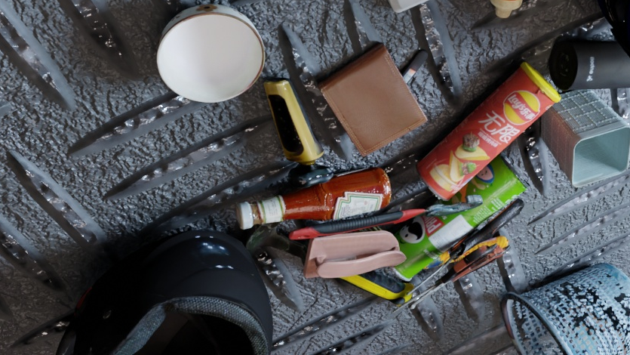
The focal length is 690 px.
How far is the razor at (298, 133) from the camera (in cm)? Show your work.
Opposite edges: (285, 79), (314, 185)
Real span parallel to the image plane ≈ 13.7 cm
Span in the image = √((314 − 285)² + (185 − 79)²) = 110 px
Depth = focal length × real span / span in the image = 690 × 13.7 / 110 = 85.9 cm
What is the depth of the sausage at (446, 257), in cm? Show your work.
Opposite edges: (428, 265), (508, 242)
Real span parallel to the image plane ≈ 13.6 cm
Span in the image = √((508 − 428)² + (265 − 242)²) = 83 px
Depth = focal length × real span / span in the image = 690 × 13.6 / 83 = 113.1 cm
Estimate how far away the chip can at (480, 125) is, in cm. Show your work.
Opposite edges: (429, 189), (544, 78)
Real span parallel to the image plane ≈ 22.2 cm
Span in the image = √((544 − 429)² + (189 − 78)²) = 160 px
Depth = focal length × real span / span in the image = 690 × 22.2 / 160 = 95.7 cm
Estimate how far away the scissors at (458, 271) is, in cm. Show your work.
Opposite edges: (396, 304), (507, 238)
Real span parallel to the image plane ≈ 20.4 cm
Span in the image = √((507 − 396)² + (304 − 238)²) = 129 px
Depth = focal length × real span / span in the image = 690 × 20.4 / 129 = 109.1 cm
